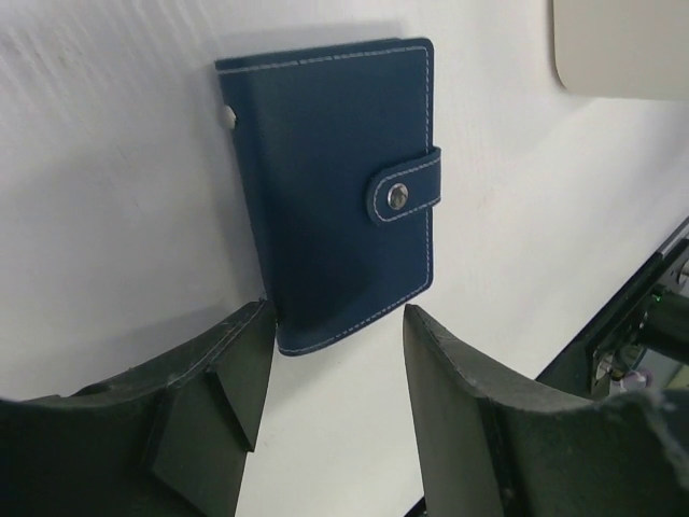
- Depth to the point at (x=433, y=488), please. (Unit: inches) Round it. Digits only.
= 3
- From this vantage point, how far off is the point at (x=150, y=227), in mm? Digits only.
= 131
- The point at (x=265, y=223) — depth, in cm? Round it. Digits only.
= 14
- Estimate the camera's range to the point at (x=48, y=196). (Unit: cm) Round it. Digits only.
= 11
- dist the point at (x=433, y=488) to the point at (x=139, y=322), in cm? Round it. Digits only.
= 10
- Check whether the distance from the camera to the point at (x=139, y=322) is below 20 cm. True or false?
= True
